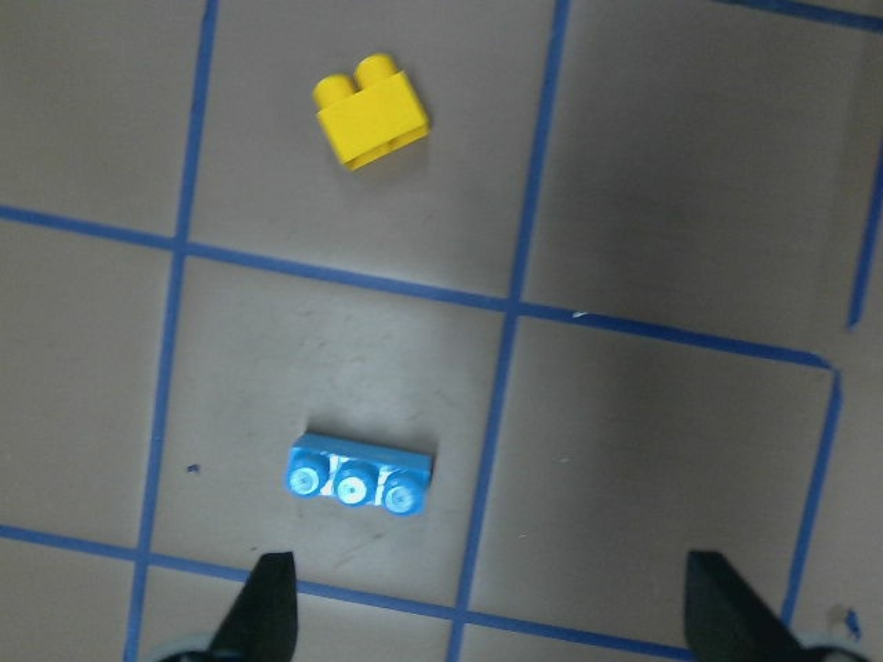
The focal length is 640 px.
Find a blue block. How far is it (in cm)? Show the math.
Location: (363, 475)
Opposite edges: (289, 462), (427, 488)
Apparent span = sqrt((427 - 289)^2 + (488 - 462)^2) = 140 px
Physical span: about 9.4 cm
Depth = focal length * physical span / apparent span = 640 * 9.4 / 140 = 43.0 cm
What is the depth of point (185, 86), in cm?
42.9
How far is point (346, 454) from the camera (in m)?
0.438
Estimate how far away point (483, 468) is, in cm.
46.1
